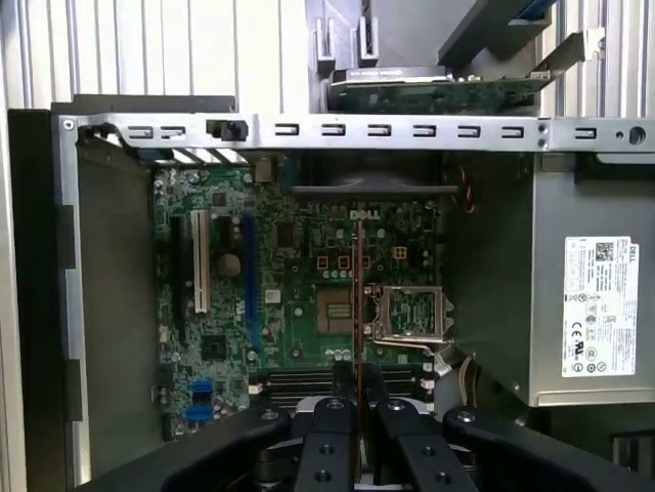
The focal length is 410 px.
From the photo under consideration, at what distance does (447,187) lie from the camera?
0.213 metres

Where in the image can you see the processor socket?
(409,313)

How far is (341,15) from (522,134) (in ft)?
0.738

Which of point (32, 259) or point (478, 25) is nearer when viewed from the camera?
point (32, 259)

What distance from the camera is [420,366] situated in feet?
1.198

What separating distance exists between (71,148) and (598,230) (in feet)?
0.905

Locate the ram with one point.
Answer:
[358, 297]

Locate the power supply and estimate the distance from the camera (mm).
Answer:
(594, 297), 221 mm

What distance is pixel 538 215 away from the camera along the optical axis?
21.7 cm

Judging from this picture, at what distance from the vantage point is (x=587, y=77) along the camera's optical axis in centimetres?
36.7

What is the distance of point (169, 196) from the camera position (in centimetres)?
34.6

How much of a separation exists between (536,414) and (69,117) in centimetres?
43.4

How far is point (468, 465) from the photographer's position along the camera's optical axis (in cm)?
10.1

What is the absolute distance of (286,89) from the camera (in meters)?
0.356

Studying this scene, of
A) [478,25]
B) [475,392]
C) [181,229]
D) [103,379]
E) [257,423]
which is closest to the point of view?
[257,423]

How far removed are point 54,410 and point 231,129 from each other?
0.534 feet

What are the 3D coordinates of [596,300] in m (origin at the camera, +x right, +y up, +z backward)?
(0.148, -0.028, -0.221)

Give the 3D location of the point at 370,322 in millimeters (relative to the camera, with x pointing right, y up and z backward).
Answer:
(37, -63, -357)

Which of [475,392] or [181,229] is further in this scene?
[475,392]

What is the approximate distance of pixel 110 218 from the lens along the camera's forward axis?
0.921ft
